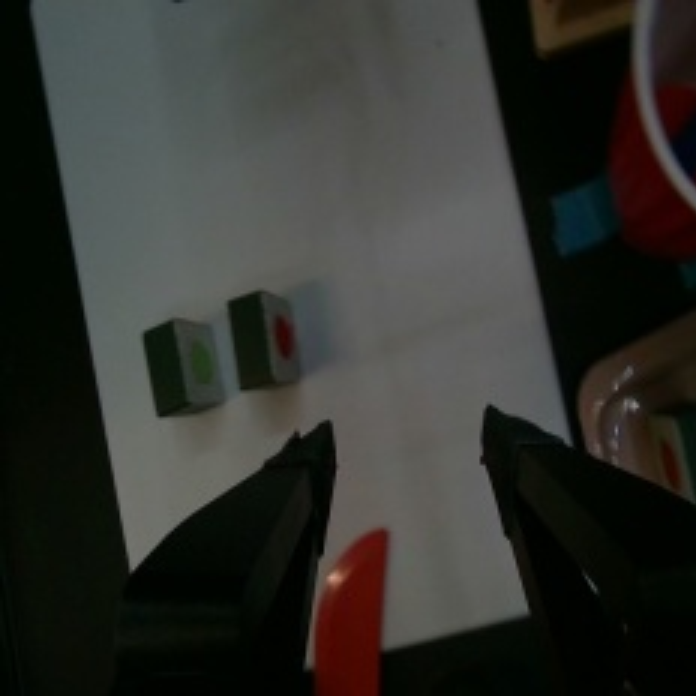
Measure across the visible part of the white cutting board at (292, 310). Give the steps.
Physical size ≈ 27.1 cm
Edges: (90, 347), (533, 268)
Apparent size = √((533 − 90)² + (347 − 268)²) = 450 px
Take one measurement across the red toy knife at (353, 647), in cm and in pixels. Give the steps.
Physical size ≈ 3.6 cm
Edges: (317, 646), (380, 649)
Apparent size = √((380 − 317)² + (649 − 646)²) = 63 px
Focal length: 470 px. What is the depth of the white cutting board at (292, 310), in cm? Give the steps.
Distance from the camera = focal length × physical size / apparent size = 470 × 27.1 / 450 = 28.3 cm
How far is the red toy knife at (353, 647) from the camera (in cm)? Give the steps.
Distance from the camera = focal length × physical size / apparent size = 470 × 3.6 / 63 = 26.9 cm
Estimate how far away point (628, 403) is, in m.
0.237
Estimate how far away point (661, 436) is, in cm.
21.8
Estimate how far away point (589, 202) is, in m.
0.242
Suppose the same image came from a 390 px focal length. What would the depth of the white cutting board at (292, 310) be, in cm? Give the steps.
Distance from the camera = focal length × physical size / apparent size = 390 × 27.1 / 450 = 23.5 cm
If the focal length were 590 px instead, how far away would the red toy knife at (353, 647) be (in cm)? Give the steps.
Distance from the camera = focal length × physical size / apparent size = 590 × 3.6 / 63 = 33.7 cm
